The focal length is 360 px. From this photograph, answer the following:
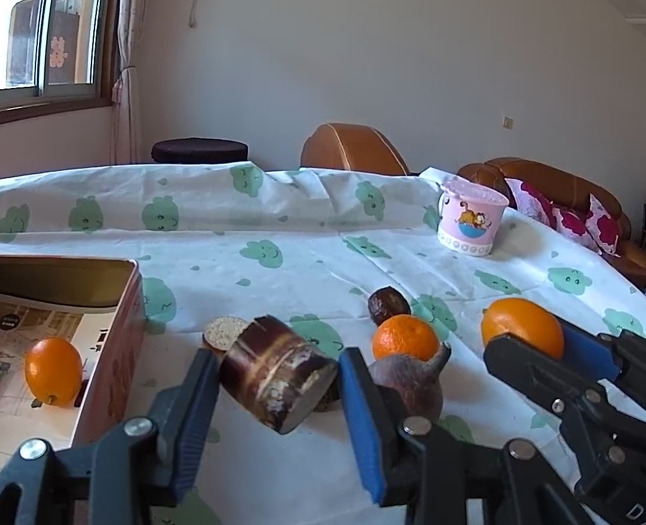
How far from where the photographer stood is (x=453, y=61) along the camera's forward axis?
2306mm

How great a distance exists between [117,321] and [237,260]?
0.189 metres

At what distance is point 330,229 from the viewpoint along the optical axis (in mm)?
473

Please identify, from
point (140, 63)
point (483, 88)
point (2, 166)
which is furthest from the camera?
point (483, 88)

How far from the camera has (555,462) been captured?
16.9 cm

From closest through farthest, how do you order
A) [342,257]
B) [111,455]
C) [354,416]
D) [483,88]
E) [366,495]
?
[111,455]
[354,416]
[366,495]
[342,257]
[483,88]

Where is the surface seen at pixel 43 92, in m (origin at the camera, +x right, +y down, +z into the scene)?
(-1.349, -0.867, 1.244)

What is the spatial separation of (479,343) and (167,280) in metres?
0.273

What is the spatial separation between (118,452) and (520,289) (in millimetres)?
448

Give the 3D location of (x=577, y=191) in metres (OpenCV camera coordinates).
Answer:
(2.204, -0.604, 2.495)

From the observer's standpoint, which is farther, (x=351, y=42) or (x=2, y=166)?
(x=351, y=42)

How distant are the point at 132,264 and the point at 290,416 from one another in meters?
0.174

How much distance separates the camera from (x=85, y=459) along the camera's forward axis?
0.061 m

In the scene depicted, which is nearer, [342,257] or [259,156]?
[342,257]

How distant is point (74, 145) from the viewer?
156.4cm

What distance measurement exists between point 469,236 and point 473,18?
8.833 ft

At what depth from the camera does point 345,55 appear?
2.246m

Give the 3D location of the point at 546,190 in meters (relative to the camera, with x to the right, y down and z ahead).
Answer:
(1.797, -0.565, 2.441)

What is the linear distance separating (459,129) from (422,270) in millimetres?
2561

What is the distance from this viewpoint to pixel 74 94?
1542mm

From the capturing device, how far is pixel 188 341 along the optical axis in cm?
23.1

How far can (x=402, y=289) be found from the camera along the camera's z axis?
0.345 meters

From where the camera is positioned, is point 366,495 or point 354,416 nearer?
point 354,416
